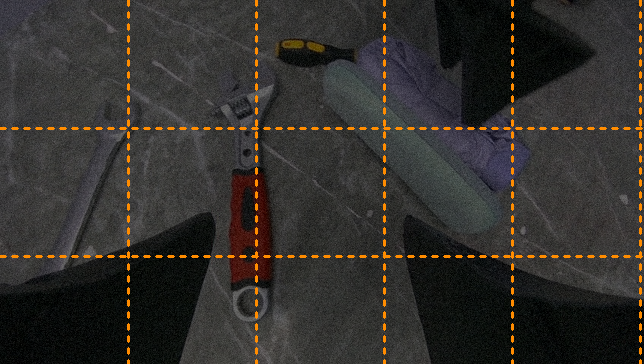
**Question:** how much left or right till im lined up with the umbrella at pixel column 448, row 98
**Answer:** 11.3 cm right

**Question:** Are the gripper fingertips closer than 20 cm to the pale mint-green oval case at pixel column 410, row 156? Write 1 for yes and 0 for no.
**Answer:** 1

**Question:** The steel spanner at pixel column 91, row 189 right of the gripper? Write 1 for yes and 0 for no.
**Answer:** 0

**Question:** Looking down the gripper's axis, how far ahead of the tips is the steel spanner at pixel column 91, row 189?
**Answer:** ~10.8 cm

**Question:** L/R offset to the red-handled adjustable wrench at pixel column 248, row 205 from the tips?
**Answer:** 6.0 cm left

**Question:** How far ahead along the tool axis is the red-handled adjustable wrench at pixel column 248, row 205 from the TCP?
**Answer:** ~9.0 cm

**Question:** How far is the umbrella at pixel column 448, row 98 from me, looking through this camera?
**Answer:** ~27.8 cm

